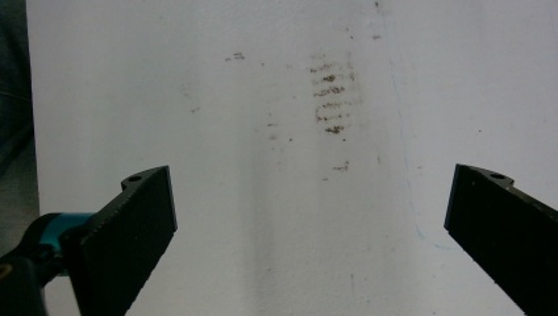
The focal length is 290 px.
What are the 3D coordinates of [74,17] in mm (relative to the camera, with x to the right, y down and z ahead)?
(-165, -113, 230)

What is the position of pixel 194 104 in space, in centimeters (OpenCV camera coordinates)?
(-7.0, -4.4, 23.6)

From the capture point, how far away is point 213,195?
9.15 inches

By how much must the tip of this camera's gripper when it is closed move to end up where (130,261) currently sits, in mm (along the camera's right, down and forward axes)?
(-47, 20, -39)

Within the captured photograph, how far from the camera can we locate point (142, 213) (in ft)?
0.261

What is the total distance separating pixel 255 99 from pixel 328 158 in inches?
3.14

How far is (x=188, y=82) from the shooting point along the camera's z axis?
0.237 meters

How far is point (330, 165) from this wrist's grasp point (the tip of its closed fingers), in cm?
13.9

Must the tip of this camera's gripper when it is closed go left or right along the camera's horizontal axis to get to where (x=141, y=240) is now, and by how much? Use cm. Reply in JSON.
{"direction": "left", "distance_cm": 4.7}

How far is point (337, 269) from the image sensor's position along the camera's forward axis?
240mm

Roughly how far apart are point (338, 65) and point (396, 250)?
171 millimetres

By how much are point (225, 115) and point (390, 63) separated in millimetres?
156

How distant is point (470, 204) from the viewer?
3.41 inches

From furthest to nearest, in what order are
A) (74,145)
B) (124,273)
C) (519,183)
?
1. (519,183)
2. (74,145)
3. (124,273)

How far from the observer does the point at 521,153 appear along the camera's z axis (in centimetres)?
27.0

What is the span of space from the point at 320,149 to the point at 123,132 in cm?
16.2

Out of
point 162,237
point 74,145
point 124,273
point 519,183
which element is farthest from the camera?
point 519,183

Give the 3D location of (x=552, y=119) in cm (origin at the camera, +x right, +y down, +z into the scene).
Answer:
(26.6, -3.7, 27.7)

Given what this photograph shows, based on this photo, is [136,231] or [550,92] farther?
[550,92]

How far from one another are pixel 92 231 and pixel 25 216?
0.938ft

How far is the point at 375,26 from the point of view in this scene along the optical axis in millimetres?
261

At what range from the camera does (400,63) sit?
10.29 inches

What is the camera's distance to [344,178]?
0.247 m

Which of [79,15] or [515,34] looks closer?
[79,15]

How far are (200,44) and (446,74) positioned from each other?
22.6 cm

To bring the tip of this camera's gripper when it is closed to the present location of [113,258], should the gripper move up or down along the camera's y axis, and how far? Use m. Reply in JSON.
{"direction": "down", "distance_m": 0.017}
